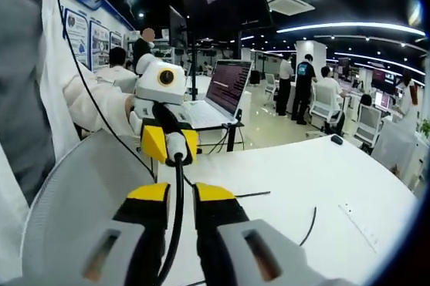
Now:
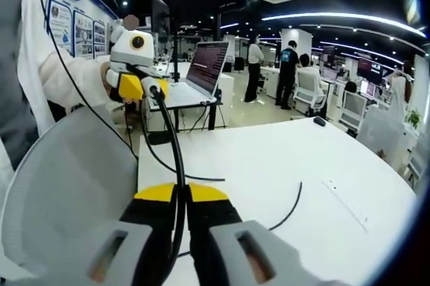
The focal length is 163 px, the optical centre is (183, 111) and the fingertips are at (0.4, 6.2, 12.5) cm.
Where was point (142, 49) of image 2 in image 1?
[171, 85]
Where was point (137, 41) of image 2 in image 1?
[166, 76]
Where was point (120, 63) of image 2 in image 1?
[146, 101]
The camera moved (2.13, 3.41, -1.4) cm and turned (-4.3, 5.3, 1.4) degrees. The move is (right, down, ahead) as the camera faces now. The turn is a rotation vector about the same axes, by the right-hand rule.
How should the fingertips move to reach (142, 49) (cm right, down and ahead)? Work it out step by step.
Same point in image 1: (171, 85)
Lens distortion: too large to triangulate
Depth by eye ~ 27.0 cm
Right of the camera ~ -7.3 cm
Down from the camera ~ -11.1 cm
Offset = (right, down, depth) - fingertips = (-7.3, -11.1, 27.0) - (0.4, 6.2, 12.5) = (-7.7, -17.3, 14.5) cm
Would the fingertips close on that exact spot? no
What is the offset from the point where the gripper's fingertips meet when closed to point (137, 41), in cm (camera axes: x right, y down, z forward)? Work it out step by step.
Same point in image 1: (166, 76)
Lens distortion: too large to triangulate
Depth by eye ~ 26.0 cm
Right of the camera ~ -8.0 cm
Down from the camera ~ -12.5 cm
Offset = (right, down, depth) - fingertips = (-8.0, -12.5, 26.0) - (0.4, 6.2, 12.5) = (-8.4, -18.7, 13.5) cm
Would the fingertips close on that exact spot? no
